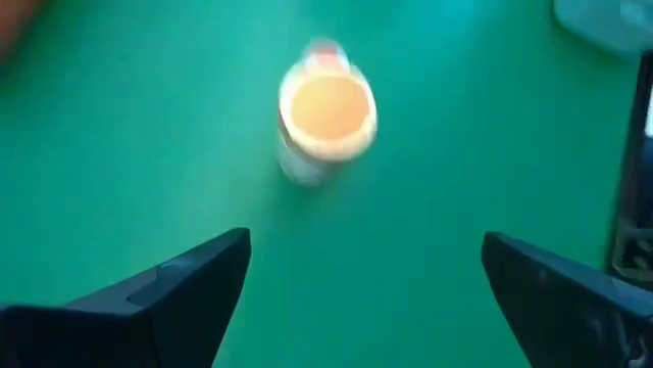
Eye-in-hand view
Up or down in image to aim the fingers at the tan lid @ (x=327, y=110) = Up.
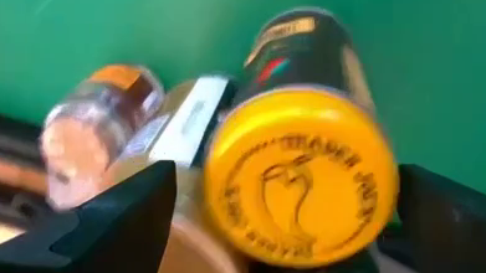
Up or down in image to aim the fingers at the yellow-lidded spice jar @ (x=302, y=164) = Up.
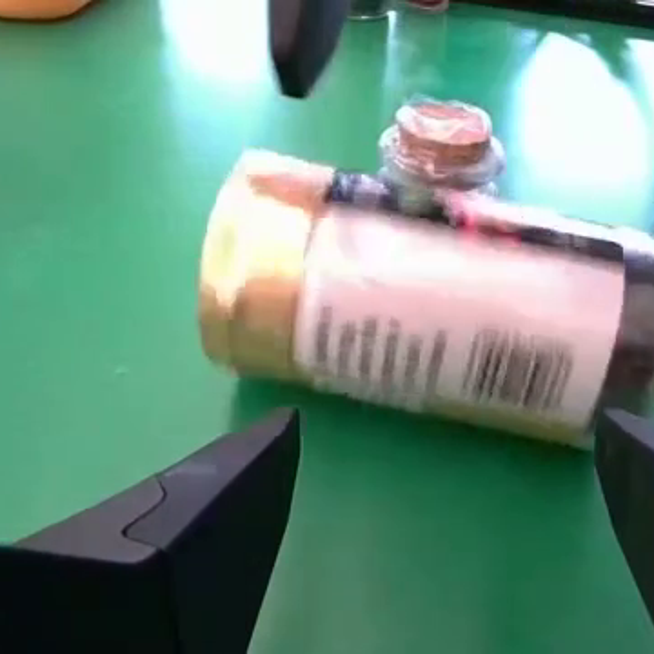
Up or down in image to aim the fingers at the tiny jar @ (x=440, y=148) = Up.
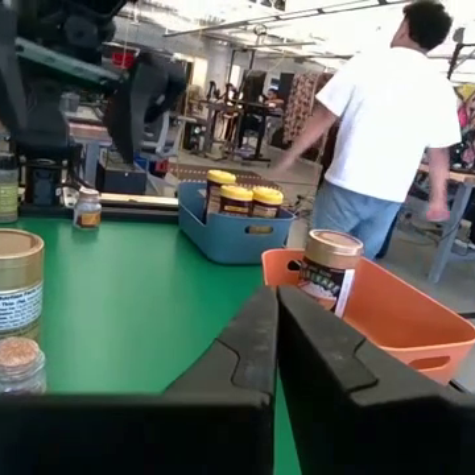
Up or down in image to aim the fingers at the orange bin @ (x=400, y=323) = Down.
